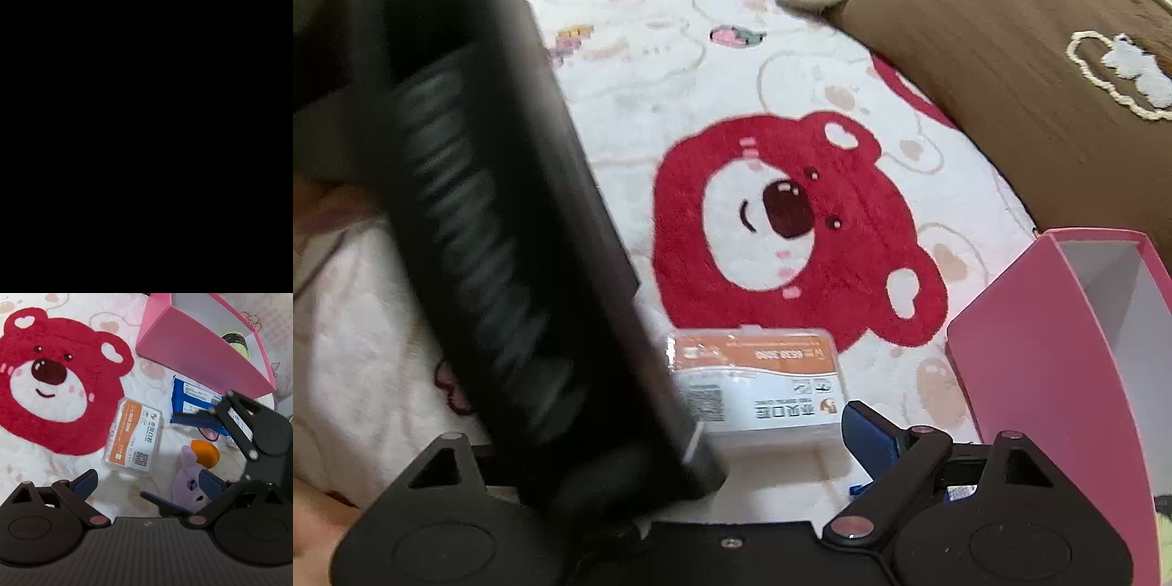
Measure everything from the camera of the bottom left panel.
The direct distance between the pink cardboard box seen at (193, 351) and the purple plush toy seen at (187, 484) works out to 0.200 metres.
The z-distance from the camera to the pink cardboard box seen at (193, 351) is 0.231 metres.
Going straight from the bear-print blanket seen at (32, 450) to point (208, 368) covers 0.295 metres.
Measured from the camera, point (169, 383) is 0.279 metres away.
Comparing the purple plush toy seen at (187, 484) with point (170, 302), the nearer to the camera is point (170, 302).
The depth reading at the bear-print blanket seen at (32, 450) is 0.159 metres.
